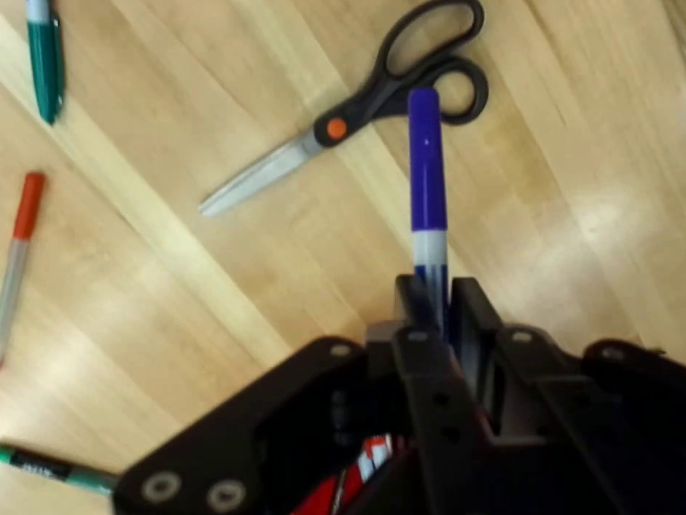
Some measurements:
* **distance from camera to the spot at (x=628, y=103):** 33 centimetres
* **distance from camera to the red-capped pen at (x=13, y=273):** 34 centimetres
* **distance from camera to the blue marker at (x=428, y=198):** 16 centimetres
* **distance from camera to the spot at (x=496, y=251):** 36 centimetres
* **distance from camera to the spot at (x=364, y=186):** 34 centimetres
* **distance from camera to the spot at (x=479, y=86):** 31 centimetres
